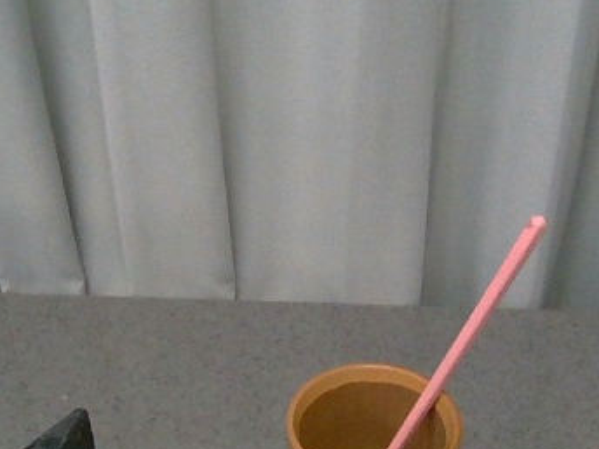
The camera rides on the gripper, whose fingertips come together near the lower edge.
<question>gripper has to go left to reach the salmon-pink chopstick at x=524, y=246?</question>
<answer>no</answer>
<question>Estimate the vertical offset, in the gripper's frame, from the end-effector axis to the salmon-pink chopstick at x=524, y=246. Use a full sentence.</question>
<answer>The gripper's vertical error to the salmon-pink chopstick at x=524, y=246, expressed in its own frame, is 7.0 cm down.</answer>
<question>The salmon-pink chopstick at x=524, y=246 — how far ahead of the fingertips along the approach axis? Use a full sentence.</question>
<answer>The forward distance from the fingertips along the gripper's axis to the salmon-pink chopstick at x=524, y=246 is 18.9 cm.</answer>
